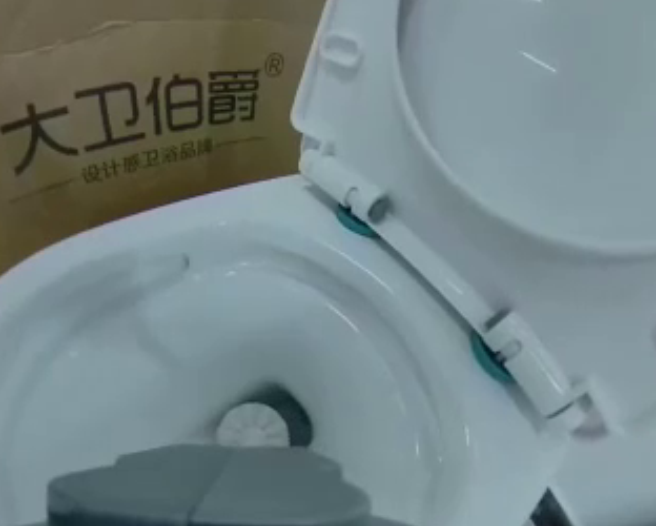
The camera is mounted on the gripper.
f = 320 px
[request] Looking at this photo, what's the depth of the spot at pixel [272, 293], in centimeters? Leave out the unit.
[reply] 32.7
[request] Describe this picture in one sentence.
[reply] A white toilet with its seat raised is seen from above, with a brown cardboard box printed with Chinese writing behind it and a grey gripper at the bottom edge.
[request] What is the distance between the bowl at [91, 339] and the spot at pixel [59, 268], measured point to point, in centimeters? Leave out the unit.
[reply] 7.2
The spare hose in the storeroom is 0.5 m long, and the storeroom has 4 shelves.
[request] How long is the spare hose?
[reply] 0.5 m
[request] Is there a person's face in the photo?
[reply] No, there isn't.
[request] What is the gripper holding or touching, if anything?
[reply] It can't be clearly seen holding or touching anything.
[request] Give the depth of the bowl at [91, 339] relative to the camera. Use centimeters. Leave out the unit.
[reply] 21.7
